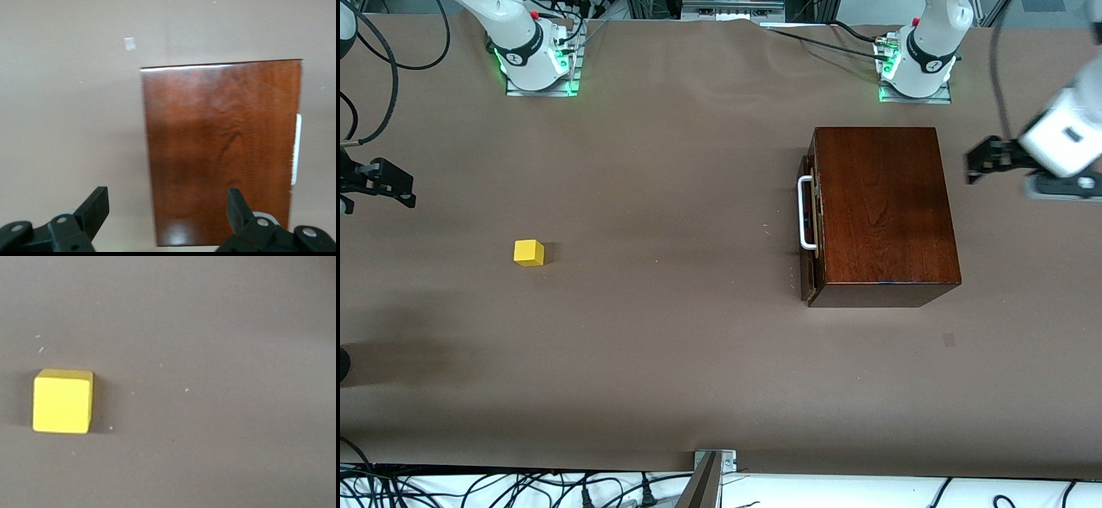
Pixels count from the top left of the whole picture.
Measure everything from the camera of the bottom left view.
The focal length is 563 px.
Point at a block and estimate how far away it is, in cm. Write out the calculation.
Location: (62, 404)
Edges: (33, 400), (94, 402)
Size in the image = √((94 − 33)² + (402 − 400)²) = 61 px
Physical size ≈ 5.3 cm
Depth = focal length × physical size / size in the image = 563 × 5.3 / 61 = 48.9 cm
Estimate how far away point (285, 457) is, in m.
0.55
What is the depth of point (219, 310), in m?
0.54
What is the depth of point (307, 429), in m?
0.55
